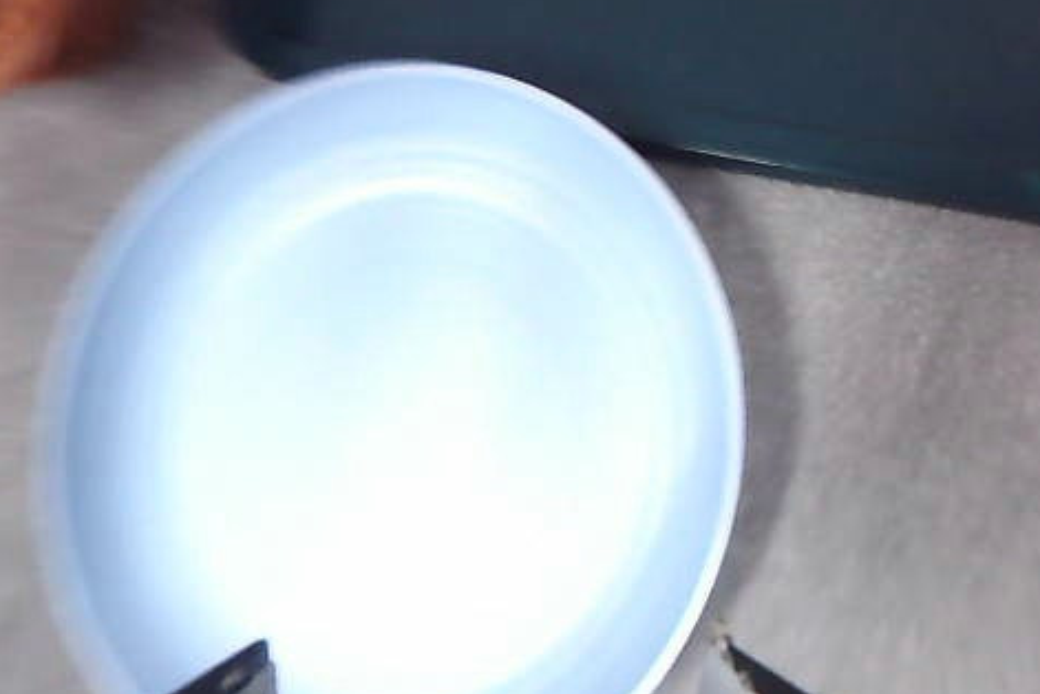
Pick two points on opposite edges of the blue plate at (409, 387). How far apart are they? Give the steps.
Physical span ≈ 20.4 cm
Opposite edges: (106, 237), (677, 657)
Span in pixels = √((677 − 106)² + (657 − 237)²) = 709 px
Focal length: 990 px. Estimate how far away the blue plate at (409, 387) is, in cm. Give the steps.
Distance from the camera = focal length × physical span / span in pixels = 990 × 20.4 / 709 = 28.5 cm
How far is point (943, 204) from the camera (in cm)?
24.0
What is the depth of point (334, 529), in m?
0.285
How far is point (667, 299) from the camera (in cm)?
25.3
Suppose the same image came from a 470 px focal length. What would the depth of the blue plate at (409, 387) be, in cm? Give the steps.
Distance from the camera = focal length × physical span / span in pixels = 470 × 20.4 / 709 = 13.5 cm
